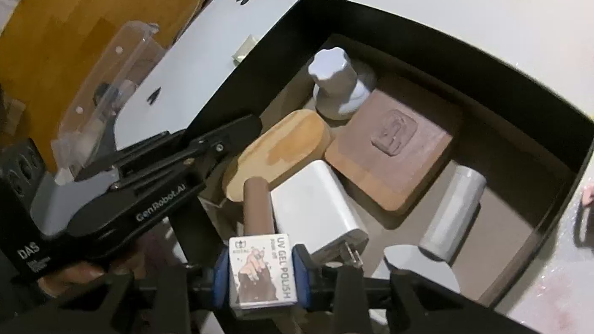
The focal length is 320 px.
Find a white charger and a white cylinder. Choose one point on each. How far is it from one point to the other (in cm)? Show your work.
White charger: at (320, 206), depth: about 17.0 cm
White cylinder: at (452, 215), depth: about 12.6 cm
Difference across the image: about 5.6 cm
Depth difference = 17.0 - 12.6 = 4.4 cm
Distance = sqrt(difference across the image^2 + depth difference^2) = sqrt(5.6^2 + 4.4^2) = 7.1 cm
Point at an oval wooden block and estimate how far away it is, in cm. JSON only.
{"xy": [282, 152], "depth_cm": 20.4}
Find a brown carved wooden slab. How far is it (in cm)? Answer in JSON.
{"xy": [391, 152], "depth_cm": 16.7}
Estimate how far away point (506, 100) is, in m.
0.11
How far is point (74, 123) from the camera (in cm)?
78.3
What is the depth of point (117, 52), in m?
0.77
